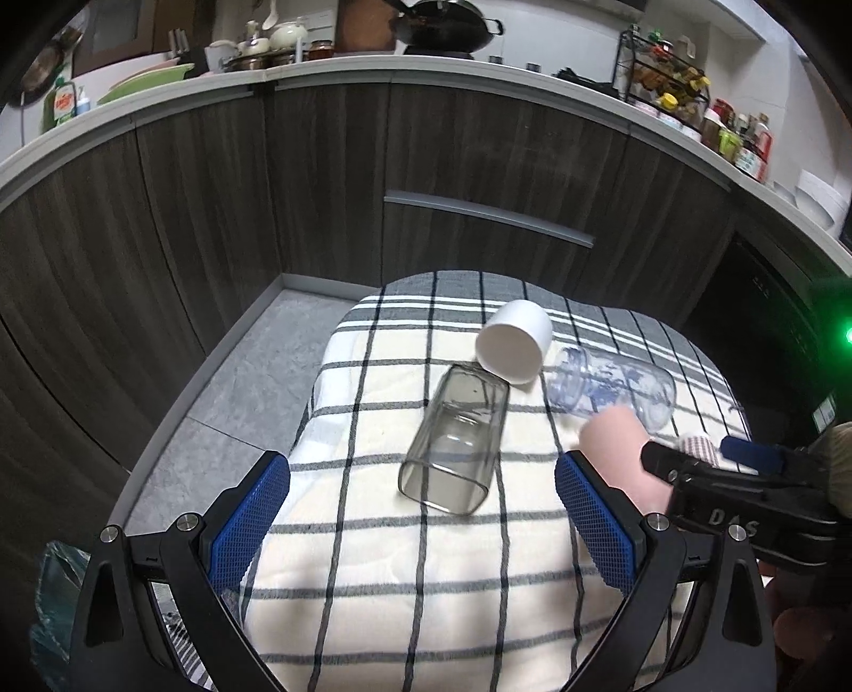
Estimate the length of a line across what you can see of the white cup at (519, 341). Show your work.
Physical size ≈ 6.1 cm
Edges: (484, 324), (545, 354)
Apparent size = √((545 - 484)² + (354 - 324)²) = 68 px
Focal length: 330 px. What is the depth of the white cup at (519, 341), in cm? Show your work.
Distance = focal length · physical size / apparent size = 330 · 6.1 / 68 = 29.6 cm
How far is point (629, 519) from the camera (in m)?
0.066
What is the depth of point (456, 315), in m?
0.380
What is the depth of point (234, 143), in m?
0.611
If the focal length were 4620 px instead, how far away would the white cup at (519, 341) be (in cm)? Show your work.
Distance = focal length · physical size / apparent size = 4620 · 6.1 / 68 = 414.4 cm
